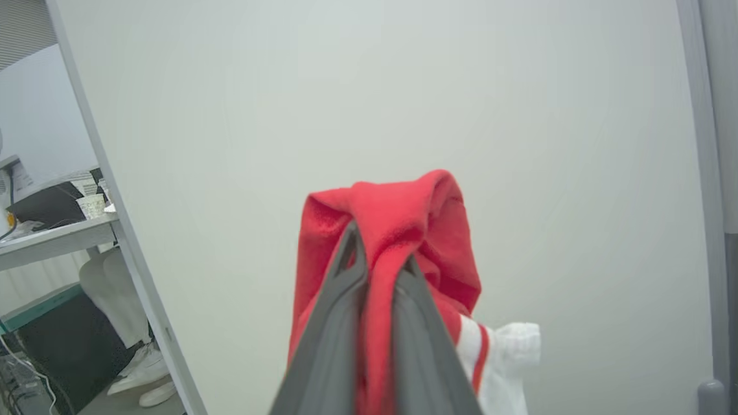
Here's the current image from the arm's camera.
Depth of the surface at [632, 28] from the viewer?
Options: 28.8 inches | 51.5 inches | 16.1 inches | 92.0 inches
16.1 inches
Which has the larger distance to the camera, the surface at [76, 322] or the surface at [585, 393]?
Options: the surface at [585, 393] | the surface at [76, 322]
the surface at [76, 322]
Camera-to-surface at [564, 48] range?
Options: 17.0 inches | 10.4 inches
17.0 inches
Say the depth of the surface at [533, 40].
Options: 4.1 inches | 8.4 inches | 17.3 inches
17.3 inches
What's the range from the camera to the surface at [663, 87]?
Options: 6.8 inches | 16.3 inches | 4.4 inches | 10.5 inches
16.3 inches
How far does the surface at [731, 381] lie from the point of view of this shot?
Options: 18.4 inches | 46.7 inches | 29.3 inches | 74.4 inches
18.4 inches
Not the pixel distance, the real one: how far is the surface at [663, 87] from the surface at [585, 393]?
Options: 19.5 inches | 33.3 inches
19.5 inches
